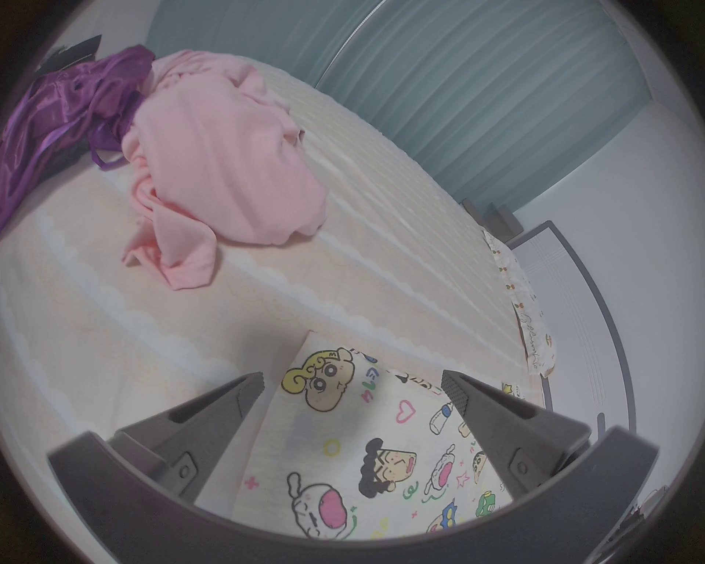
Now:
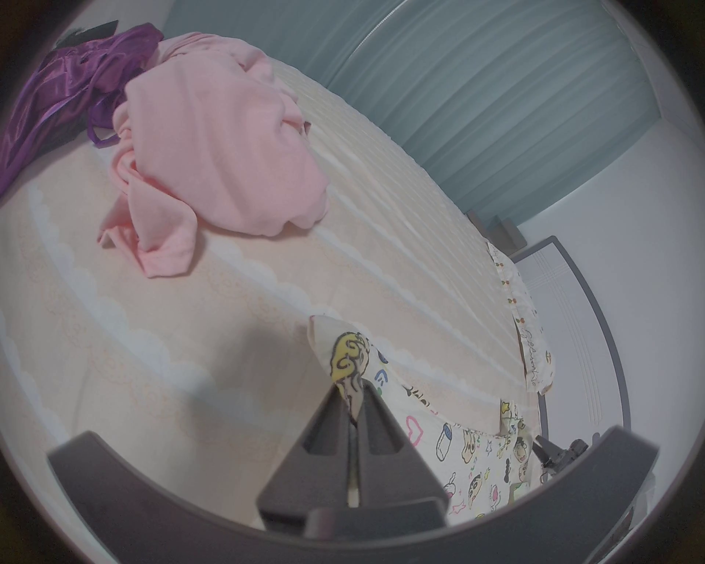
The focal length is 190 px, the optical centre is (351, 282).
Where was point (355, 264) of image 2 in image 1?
[355, 263]
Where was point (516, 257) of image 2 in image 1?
[513, 243]
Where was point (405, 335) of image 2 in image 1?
[404, 324]
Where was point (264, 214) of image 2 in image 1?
[273, 226]
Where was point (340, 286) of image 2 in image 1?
[343, 285]
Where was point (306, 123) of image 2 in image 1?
[301, 132]
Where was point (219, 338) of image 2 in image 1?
[244, 336]
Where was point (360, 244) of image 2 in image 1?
[358, 244]
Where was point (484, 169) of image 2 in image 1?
[477, 158]
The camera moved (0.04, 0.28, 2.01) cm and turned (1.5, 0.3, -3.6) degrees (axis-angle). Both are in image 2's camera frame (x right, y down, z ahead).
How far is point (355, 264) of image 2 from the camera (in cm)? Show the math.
Same point in image 1: (355, 263)
Lens distortion: small
Corrected for the turn = (355, 263) rotated by (-1.5, -0.3, 3.6) degrees = (355, 268)
Shift in y = 268 - 264 = 4 px, too small to triangulate
Estimated depth: about 18.6 cm
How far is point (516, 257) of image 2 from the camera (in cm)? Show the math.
Same point in image 1: (513, 243)
Lens distortion: too large to triangulate
Estimated depth: about 106.4 cm
